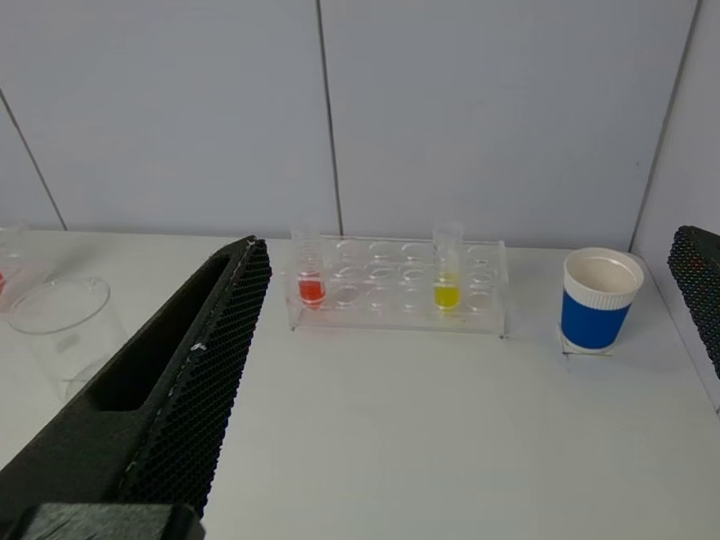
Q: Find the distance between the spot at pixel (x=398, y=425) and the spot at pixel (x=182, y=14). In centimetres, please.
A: about 48.8 centimetres
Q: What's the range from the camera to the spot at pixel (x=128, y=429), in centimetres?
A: about 7.7 centimetres
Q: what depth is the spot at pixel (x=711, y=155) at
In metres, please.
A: about 0.486 metres
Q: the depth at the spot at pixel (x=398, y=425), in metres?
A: about 0.485 metres
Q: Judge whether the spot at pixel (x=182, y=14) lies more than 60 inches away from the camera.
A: no
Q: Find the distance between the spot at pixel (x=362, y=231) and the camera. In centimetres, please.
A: about 73.8 centimetres
